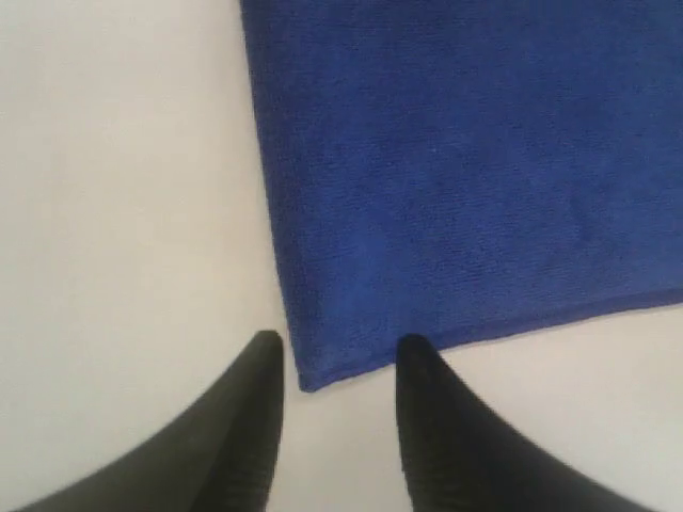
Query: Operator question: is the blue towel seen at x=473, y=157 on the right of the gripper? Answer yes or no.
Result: Yes
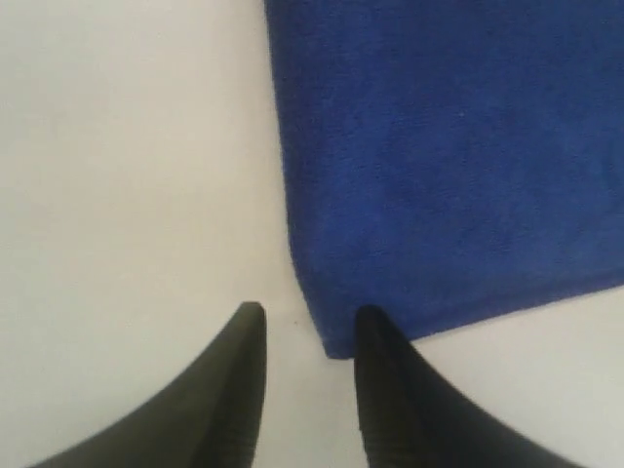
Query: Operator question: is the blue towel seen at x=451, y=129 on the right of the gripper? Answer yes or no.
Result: Yes
